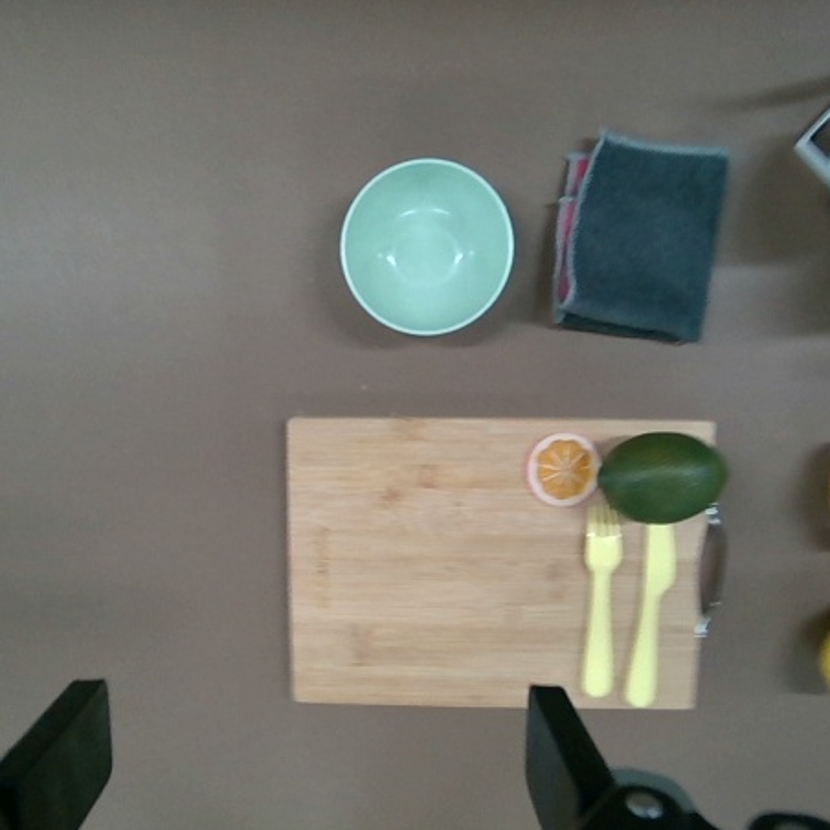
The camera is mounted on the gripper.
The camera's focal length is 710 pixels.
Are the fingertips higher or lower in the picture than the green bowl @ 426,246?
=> lower
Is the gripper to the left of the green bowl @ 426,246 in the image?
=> yes
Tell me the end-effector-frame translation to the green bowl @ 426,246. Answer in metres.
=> 0.056 metres right, 0.164 metres up, 0.393 metres forward
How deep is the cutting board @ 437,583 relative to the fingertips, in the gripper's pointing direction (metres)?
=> around 0.398 metres
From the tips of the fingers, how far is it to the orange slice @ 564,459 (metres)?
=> around 0.417 metres
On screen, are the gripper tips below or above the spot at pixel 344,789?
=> above
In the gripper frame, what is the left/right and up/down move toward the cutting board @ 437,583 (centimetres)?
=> 6.8 centimetres right, 9.9 centimetres down
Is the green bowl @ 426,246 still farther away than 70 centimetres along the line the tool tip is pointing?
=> no
